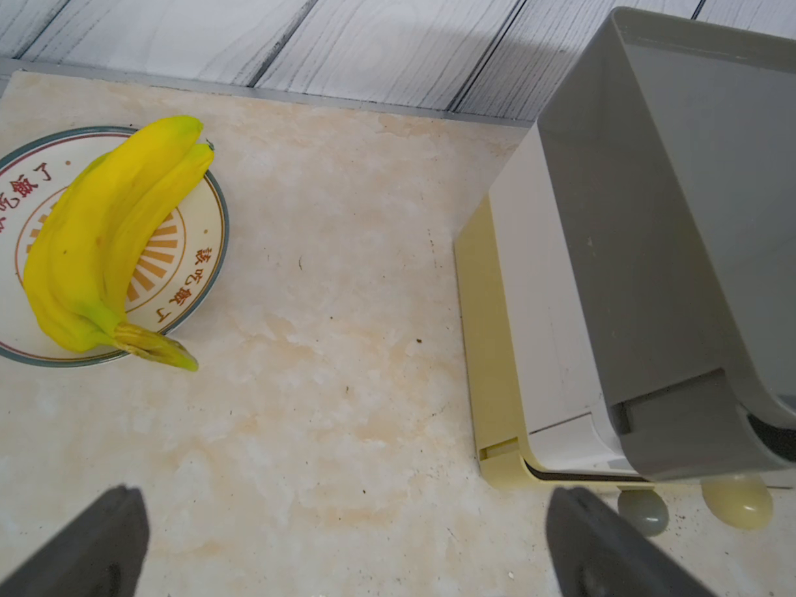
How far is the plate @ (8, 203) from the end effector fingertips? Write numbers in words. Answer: thirty-seven centimetres
